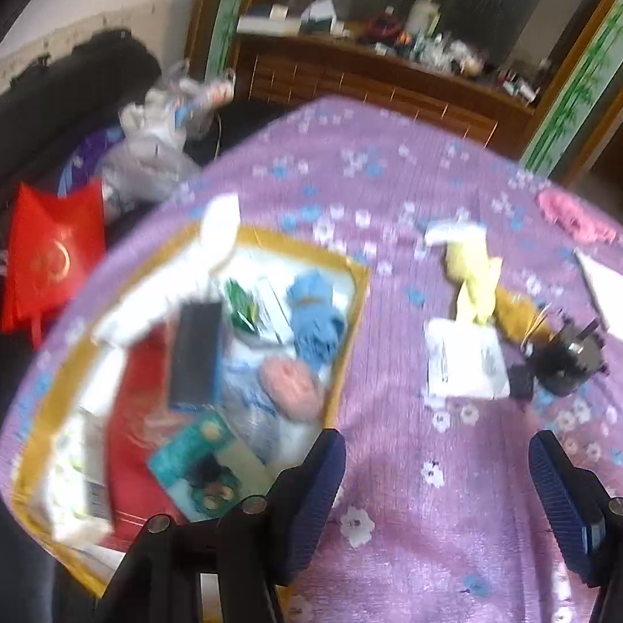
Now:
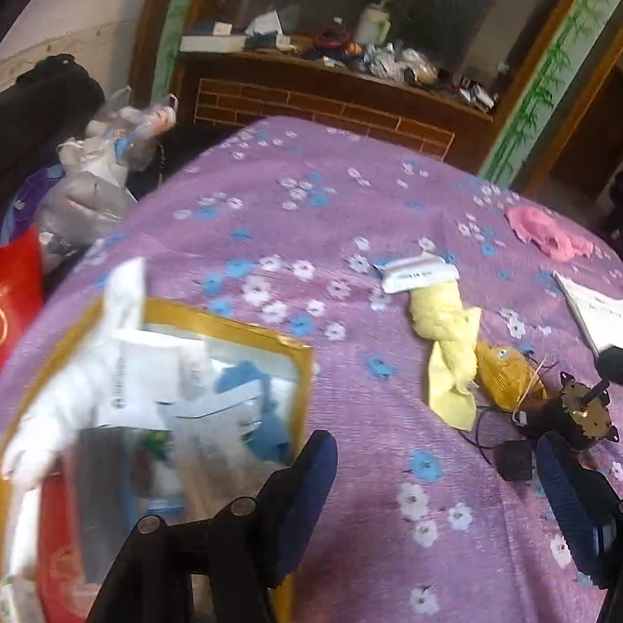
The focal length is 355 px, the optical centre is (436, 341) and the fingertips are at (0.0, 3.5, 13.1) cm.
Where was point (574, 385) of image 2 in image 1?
[574, 327]
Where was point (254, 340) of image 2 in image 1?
[325, 259]
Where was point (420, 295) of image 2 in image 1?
[454, 248]
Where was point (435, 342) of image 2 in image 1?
[463, 283]
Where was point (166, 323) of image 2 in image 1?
[254, 244]
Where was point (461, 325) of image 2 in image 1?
[485, 271]
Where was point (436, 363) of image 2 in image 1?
[462, 298]
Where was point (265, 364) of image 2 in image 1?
[331, 277]
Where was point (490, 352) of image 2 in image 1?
[507, 294]
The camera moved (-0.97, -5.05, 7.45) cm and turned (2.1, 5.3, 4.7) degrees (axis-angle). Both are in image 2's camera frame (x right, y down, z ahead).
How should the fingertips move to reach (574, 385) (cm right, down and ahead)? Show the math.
Same point in image 1: (574, 327)
Lens distortion: too large to triangulate
Depth by eye ≈ 29.2 cm
Right of the camera ≈ 12.2 cm
Down from the camera ≈ 3.9 cm
Offset = (right, down, depth) - fingertips = (12.2, 3.9, 29.2) - (0.0, 3.5, 13.1) = (12.2, 0.4, 16.1) cm
Between the fingers? no
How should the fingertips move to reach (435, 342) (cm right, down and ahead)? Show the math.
Same point in image 1: (463, 283)
Lens distortion: small
Without the rotation = (463, 283) rotated by (-2.1, -5.3, -4.7) degrees = (426, 296)
Shift in y = 296 - 342 = -46 px
Pixels from centre = 296 - 341 = -45 px
Depth = (focal length × move down - pixels from centre × move ahead) / shift = (355 × (-5.05) - (-45) × 7.45) / (-46) = (-1792.75 - (-335.25)) / (-46) = -1457.5 / (-46) = 31.7 cm
Right of the camera = (x - centre x) × depth / focal length = (435 - 436) × 31.7 / 355 = -0.1 cm
Down from the camera = (y - centre y) × depth / focal length = (342 - 341) × 31.7 / 355 = 0.1 cm
Offset = (right, down, depth) - fingertips = (-0.1, 0.1, 31.7) - (0.0, 3.5, 13.1) = (-0.1, -3.4, 18.6) cm
Between the fingers? no
